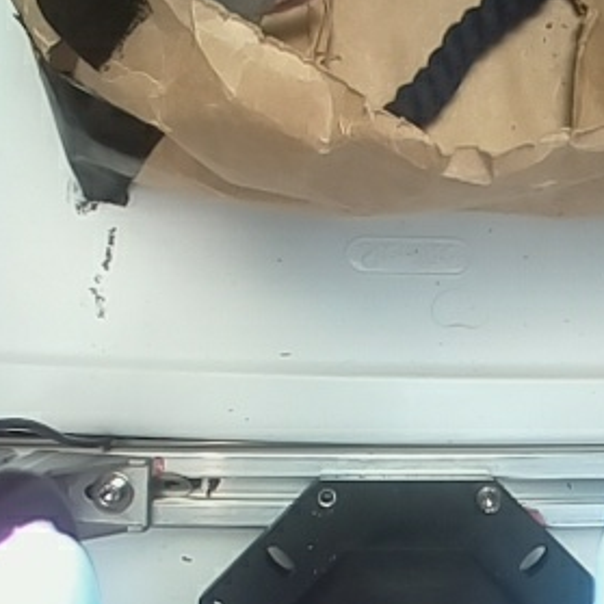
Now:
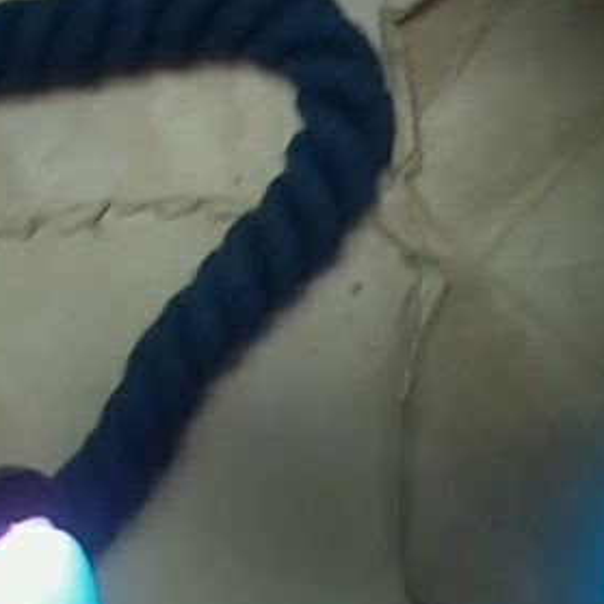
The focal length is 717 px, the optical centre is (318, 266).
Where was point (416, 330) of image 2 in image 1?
[579, 44]
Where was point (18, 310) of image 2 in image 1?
[378, 17]
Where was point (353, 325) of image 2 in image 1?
[548, 40]
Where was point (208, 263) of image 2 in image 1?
out of view
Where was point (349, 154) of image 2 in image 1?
out of view
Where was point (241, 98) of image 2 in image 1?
out of view
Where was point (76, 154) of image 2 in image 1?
out of view
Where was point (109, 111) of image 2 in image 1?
out of view
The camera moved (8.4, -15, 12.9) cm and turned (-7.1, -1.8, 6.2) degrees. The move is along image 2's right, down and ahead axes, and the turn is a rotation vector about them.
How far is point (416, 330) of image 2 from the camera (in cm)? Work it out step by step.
Same point in image 1: (579, 44)
Lens distortion: small
With the camera's turn undone = (579, 44) rotated by (7.1, 1.8, -6.2) degrees = (587, -92)
Disparity in y = -92 - 330 = -422 px
Pixels from centre = -92 - 266 = -358 px
Depth = (focal length · move down - pixels from centre · move ahead) / disparity = (717 · (-15) - (-358) · 12.9) / (-422) = (-10755 - (-4618.2)) / (-422) = -6136.8 / (-422) = 14.5 cm
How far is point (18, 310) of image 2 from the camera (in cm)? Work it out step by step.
Same point in image 1: (378, 17)
Lens distortion: small
With the camera's turn undone = (378, 17) rotated by (7.1, 1.8, -6.2) degrees = (371, -95)
Disparity in y = -95 - 310 = -405 px
Pixels from centre = -95 - 266 = -361 px
Depth = (focal length · move down - pixels from centre · move ahead) / disparity = (717 · (-15) - (-361) · 12.9) / (-405) = (-10755 - (-4656.9)) / (-405) = -6098.1 / (-405) = 15.1 cm
